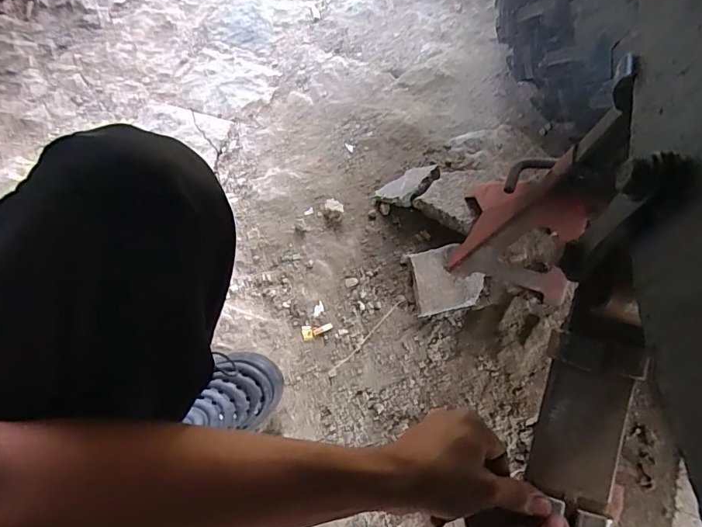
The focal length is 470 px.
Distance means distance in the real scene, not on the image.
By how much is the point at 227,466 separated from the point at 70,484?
0.086 m

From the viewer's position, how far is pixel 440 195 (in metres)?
0.770

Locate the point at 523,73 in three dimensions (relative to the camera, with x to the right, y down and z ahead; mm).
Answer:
(306, -338, 827)

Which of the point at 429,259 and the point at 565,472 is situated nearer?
the point at 565,472

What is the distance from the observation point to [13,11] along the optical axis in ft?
3.063

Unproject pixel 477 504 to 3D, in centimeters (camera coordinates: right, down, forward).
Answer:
(8.9, 17.0, 33.0)

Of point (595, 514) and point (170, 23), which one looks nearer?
point (595, 514)

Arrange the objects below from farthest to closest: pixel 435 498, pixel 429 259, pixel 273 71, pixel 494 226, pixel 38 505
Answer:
pixel 273 71 → pixel 429 259 → pixel 494 226 → pixel 435 498 → pixel 38 505

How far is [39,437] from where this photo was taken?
272 millimetres

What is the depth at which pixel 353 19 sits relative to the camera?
99.7 cm

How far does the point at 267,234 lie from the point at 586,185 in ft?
1.583

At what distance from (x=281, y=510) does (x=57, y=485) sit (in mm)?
131

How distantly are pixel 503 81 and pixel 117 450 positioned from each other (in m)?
0.934

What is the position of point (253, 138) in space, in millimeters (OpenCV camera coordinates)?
(-182, -232, 869)

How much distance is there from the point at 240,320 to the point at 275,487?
43.6 cm

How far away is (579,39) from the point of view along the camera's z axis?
683mm

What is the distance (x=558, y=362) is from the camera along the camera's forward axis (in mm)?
388

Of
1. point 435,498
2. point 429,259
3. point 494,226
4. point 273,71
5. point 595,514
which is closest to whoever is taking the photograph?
point 435,498

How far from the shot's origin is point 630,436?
0.645 meters

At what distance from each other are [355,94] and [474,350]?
541 millimetres

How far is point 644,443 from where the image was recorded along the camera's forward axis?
637 millimetres

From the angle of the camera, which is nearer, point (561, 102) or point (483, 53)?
point (561, 102)

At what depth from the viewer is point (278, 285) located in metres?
0.747
